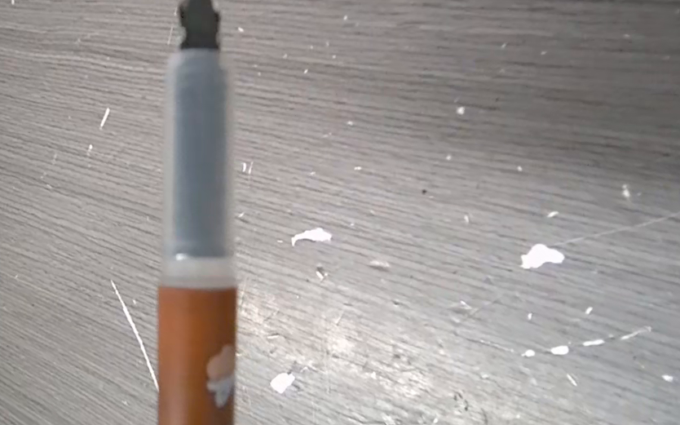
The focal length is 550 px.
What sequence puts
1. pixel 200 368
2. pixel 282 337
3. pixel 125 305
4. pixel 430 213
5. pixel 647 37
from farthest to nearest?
1. pixel 125 305
2. pixel 282 337
3. pixel 430 213
4. pixel 647 37
5. pixel 200 368

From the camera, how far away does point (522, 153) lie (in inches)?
7.50

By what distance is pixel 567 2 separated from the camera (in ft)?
0.596

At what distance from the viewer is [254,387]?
23.5cm

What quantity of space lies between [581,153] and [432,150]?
0.136 feet

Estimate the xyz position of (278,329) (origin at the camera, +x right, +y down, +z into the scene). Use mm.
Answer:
(-27, 46, 228)

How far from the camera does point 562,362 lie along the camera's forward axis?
195 millimetres

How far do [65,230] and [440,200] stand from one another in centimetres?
18.6

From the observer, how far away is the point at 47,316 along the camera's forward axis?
27.6 centimetres

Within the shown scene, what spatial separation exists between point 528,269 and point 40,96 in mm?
230

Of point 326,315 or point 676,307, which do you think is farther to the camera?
point 326,315

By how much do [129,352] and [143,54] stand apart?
0.135 meters

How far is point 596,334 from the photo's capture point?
19.1 cm

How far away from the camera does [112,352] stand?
0.860ft

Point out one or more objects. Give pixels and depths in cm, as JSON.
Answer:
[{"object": "uncapped brown felt-tip pen", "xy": [197, 388], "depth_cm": 7.1}]

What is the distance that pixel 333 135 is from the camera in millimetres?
209

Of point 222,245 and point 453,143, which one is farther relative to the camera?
point 453,143

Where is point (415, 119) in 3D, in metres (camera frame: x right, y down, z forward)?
(0.023, -0.029, 0.199)
